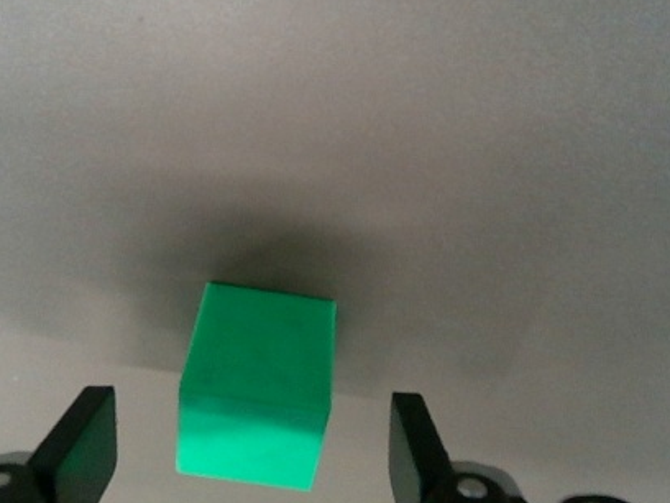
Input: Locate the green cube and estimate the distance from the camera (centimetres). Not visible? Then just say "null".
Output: (256,380), 14.7 cm
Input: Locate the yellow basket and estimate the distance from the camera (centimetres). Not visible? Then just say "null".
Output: null
